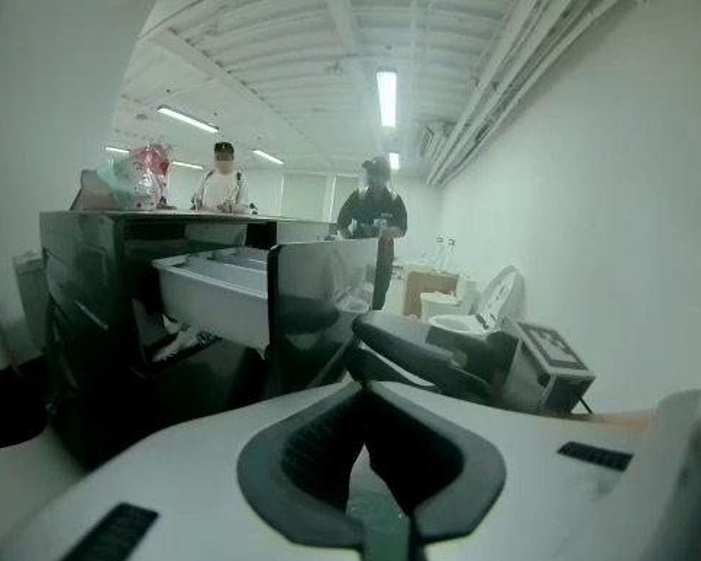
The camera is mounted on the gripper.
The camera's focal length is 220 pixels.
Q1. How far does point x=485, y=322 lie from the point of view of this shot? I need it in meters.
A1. 1.88 meters

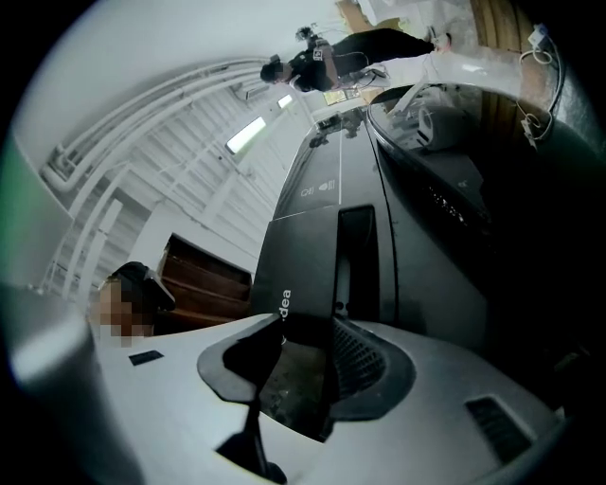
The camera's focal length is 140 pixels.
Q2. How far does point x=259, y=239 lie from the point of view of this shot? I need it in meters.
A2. 2.58 meters

